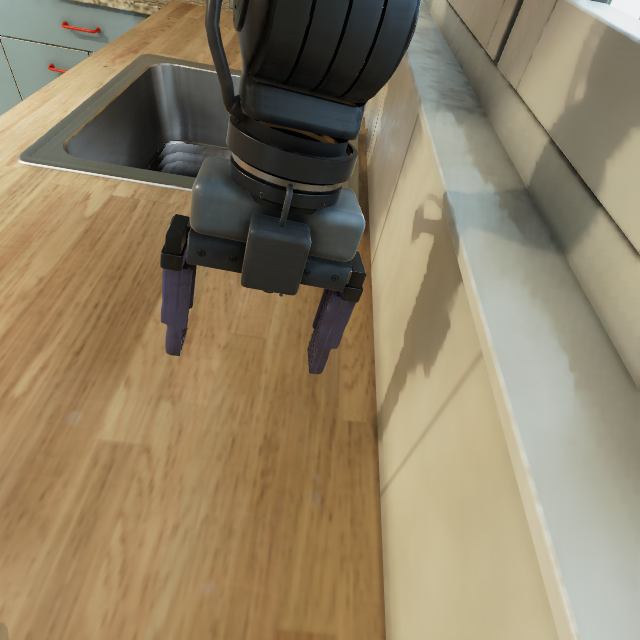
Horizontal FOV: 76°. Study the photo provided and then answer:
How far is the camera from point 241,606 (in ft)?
0.922

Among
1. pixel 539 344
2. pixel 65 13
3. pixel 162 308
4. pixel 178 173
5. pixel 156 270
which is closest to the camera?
pixel 539 344

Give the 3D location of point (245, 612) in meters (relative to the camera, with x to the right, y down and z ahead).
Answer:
(-0.051, 0.199, 0.279)

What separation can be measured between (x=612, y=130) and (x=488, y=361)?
0.449ft

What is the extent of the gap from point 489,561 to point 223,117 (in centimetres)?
107.2

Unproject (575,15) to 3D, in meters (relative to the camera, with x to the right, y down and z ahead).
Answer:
(0.156, -0.186, 0.250)

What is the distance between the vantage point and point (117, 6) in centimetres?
135.2

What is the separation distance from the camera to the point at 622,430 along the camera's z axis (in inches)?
6.19

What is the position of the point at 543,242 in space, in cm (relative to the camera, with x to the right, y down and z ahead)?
(13.1, -4.5, 24.0)

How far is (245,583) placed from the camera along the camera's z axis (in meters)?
0.290

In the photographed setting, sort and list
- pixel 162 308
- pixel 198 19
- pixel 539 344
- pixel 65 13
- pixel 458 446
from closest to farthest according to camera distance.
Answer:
pixel 539 344 → pixel 458 446 → pixel 162 308 → pixel 198 19 → pixel 65 13

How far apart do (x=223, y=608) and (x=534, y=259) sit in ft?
0.982

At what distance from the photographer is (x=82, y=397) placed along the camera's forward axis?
366mm

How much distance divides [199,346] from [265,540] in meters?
0.197

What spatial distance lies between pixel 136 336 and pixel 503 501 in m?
0.368

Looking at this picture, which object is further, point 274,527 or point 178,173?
point 178,173

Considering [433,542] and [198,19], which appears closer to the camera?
[433,542]

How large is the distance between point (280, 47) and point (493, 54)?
29.5 cm

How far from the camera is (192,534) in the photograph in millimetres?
306

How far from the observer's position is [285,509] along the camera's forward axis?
1.074 ft

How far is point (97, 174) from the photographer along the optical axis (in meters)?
0.596

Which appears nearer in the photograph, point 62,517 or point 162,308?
point 162,308

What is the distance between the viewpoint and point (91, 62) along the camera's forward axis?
87.5 centimetres
